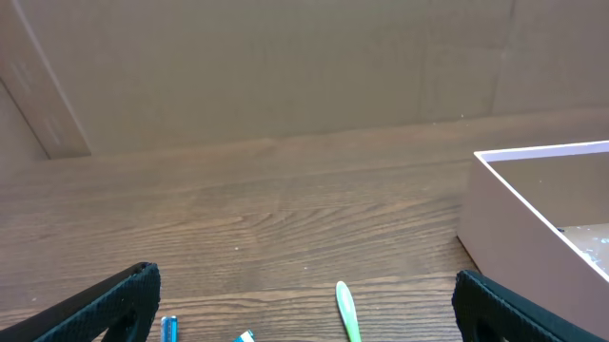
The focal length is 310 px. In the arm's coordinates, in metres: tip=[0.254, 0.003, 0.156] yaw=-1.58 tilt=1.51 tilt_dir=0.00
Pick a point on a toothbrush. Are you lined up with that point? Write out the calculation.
Toothbrush: pixel (343, 294)
Where the gripper would land, going straight down: below the picture
Gap right in the picture ≈ 0.023 m
Gap up in the picture ≈ 0.123 m
Picture right, in the arm's axes = (cos(yaw), sin(yaw)) = (cos(-1.58), sin(-1.58)) = (-0.009, -1.000)
Picture up, in the arm's axes = (-sin(yaw), cos(yaw)) = (1.000, -0.009)
Move = gap right · picture right + gap up · picture up = 0.023 · (-0.009, -1.000) + 0.123 · (1.000, -0.009) = (0.123, -0.024) m
New position = tip + move = (0.254, 0.003) + (0.123, -0.024) = (0.377, -0.021) m
Distance to move = √(0.123² + (-0.024)²) = 0.125 m
Lined up (within 0.02 m)? 0.125 ≥ 0.02, so no
